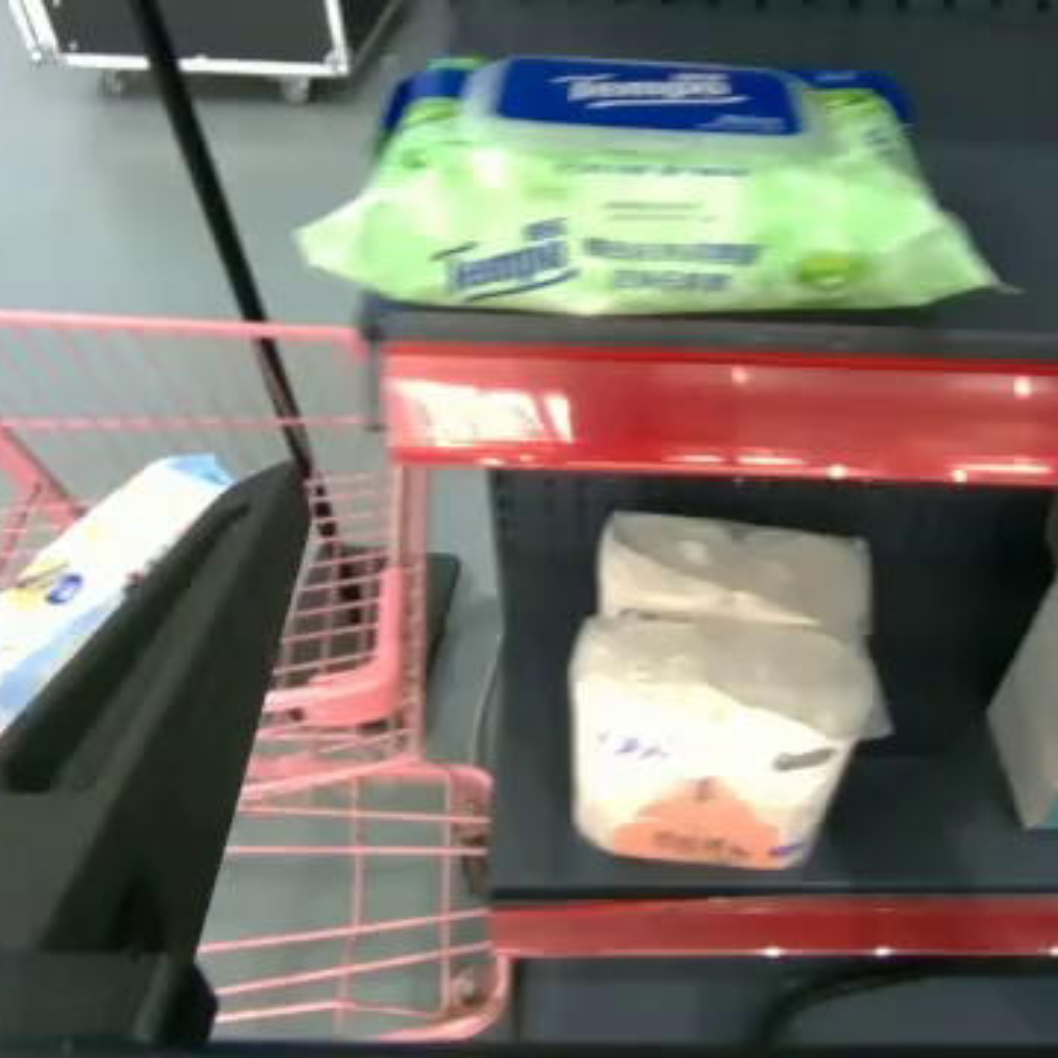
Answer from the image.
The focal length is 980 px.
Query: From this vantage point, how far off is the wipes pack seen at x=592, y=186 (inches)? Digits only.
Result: 11.1
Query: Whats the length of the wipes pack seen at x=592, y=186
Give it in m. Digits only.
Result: 0.162
